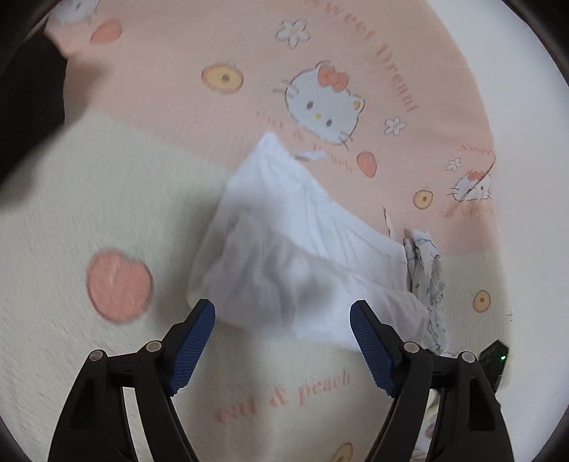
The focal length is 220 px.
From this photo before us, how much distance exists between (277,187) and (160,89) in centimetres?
20.4

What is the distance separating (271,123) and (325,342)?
30.5cm

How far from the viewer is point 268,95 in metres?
0.307

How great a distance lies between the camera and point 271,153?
0.269 meters

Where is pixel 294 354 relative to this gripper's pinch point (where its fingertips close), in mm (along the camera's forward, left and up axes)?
(57, -12, -75)

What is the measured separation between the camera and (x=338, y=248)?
0.280 m

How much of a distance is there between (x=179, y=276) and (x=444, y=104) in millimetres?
597

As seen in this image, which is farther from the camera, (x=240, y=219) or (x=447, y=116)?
(x=447, y=116)

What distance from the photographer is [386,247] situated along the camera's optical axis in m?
0.370

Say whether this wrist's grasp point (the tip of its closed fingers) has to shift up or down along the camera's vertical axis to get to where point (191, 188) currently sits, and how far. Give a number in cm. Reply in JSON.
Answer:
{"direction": "up", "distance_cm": 8.1}

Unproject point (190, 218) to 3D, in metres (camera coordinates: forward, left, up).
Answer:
(0.176, 0.079, 0.018)

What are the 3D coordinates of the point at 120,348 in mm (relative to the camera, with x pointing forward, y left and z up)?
(106, 112, -76)

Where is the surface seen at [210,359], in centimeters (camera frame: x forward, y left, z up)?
(14.4, 5.5, -9.3)

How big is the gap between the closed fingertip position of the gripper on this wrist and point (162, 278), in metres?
0.092

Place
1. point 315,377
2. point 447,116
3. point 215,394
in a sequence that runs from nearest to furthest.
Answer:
point 215,394, point 315,377, point 447,116

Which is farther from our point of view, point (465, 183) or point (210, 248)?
point (465, 183)

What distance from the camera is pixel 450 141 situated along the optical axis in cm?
38.9

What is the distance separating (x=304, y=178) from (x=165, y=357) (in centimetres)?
27.0

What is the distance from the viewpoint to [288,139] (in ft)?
1.002

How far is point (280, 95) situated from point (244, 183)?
21.0 centimetres

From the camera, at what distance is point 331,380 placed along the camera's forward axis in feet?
0.656

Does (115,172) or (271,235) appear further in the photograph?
(271,235)

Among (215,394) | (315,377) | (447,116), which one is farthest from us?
(447,116)

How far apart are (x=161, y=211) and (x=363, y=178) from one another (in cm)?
38.3

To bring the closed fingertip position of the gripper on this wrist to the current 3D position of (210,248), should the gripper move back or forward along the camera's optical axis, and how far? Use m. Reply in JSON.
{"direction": "forward", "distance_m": 0.049}

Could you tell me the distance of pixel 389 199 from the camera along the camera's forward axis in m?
0.475

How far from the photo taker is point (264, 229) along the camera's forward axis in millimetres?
214
